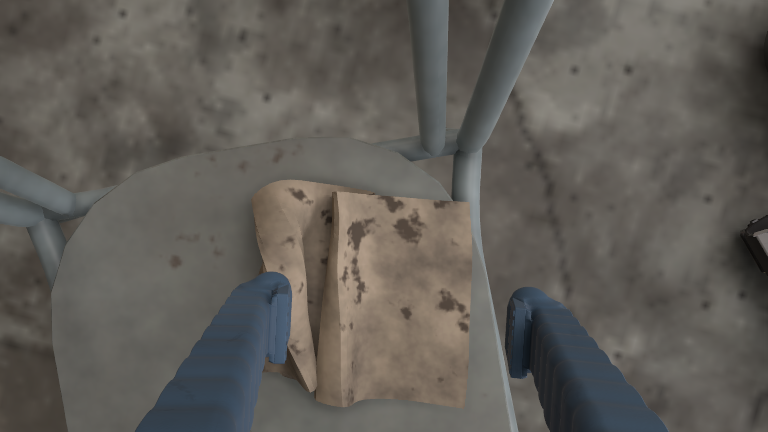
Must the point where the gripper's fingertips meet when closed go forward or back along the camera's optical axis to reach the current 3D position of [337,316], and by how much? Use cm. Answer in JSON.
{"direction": "forward", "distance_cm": 9.6}

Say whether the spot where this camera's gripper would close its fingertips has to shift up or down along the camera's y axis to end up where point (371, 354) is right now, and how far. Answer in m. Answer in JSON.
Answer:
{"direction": "down", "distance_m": 0.055}

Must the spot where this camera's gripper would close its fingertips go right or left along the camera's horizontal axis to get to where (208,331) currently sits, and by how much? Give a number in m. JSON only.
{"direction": "left", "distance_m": 0.076}

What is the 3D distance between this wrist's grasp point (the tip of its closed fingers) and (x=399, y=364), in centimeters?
13.9

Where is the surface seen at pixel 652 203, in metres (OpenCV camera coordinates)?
(0.468, -0.022, 0.860)

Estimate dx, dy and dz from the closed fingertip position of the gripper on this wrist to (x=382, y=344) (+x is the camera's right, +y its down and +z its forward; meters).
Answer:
(-0.010, 0.047, 0.124)

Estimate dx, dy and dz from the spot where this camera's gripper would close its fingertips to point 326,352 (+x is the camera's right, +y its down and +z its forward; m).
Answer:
(-0.055, 0.047, 0.101)

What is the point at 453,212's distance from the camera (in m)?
0.417

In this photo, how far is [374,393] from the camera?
420 mm

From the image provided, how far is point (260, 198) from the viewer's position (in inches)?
14.81

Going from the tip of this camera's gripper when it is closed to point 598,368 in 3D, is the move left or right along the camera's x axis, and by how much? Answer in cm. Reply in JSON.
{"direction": "right", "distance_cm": 6.6}

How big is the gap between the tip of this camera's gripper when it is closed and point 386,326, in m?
0.128

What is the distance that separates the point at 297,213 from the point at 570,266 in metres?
0.633

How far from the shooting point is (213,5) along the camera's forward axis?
863 mm

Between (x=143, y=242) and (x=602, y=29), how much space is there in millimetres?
805

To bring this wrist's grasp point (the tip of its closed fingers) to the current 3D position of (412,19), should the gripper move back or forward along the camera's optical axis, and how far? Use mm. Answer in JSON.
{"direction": "back", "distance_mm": 36}

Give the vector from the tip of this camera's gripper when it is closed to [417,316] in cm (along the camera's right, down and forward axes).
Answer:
(2.0, 2.3, 12.3)

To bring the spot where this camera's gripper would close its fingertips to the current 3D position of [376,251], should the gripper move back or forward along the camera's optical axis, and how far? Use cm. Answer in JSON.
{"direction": "forward", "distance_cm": 12.2}

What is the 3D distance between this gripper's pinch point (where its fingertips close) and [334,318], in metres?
0.110

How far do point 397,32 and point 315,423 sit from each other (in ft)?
2.188
